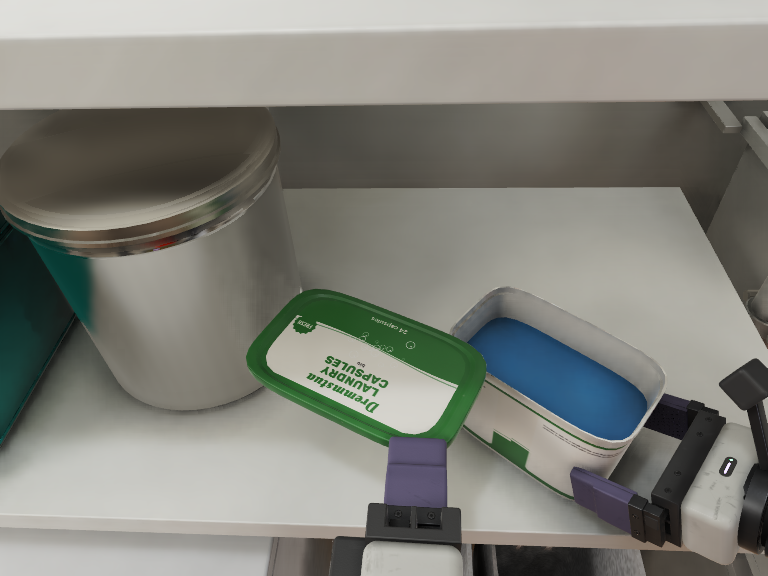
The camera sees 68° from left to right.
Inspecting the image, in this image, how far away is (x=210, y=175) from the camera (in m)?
0.453

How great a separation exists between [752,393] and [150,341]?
47.2 centimetres

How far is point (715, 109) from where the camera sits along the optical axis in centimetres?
83.0

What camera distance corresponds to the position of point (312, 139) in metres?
0.968

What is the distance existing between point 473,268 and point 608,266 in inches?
6.67

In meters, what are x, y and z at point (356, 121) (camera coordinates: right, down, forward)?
(-0.045, -0.274, 0.941)

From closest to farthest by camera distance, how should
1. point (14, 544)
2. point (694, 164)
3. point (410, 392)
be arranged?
point (410, 392), point (14, 544), point (694, 164)

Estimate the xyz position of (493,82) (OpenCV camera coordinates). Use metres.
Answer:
(0.040, -0.076, 0.211)

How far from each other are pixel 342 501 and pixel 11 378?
36.2cm

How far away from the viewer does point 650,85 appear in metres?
0.209

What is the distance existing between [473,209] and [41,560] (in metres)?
0.660

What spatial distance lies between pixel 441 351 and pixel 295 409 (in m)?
0.206

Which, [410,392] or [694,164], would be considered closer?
[410,392]

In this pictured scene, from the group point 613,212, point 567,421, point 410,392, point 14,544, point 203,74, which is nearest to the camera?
point 203,74

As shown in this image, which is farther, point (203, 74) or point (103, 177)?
point (103, 177)

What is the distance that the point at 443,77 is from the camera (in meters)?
0.211

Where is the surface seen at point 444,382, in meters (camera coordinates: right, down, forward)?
(0.046, 0.072, 0.434)

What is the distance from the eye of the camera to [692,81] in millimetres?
207

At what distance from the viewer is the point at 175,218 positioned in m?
0.427

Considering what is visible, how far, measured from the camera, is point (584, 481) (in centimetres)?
45.5

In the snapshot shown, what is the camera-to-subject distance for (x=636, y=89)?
211 millimetres

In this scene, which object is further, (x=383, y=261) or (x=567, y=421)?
(x=383, y=261)

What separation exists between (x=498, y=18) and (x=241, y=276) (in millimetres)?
358
